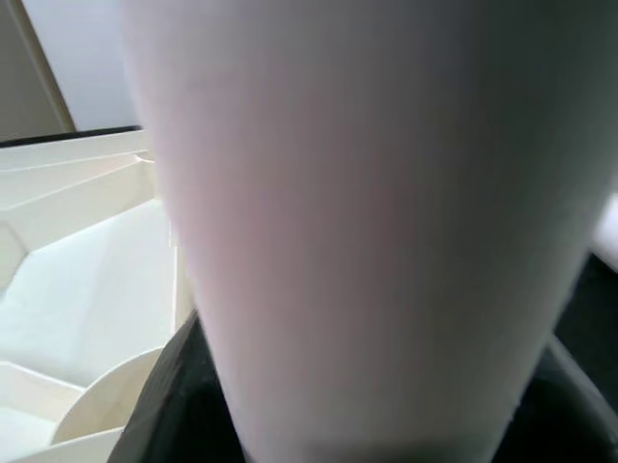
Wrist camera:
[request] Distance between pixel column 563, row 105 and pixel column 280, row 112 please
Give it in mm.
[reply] 33
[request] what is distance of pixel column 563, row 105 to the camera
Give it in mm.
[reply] 45
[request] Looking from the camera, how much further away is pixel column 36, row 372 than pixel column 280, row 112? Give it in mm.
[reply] 136
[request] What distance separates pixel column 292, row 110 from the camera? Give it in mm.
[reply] 44
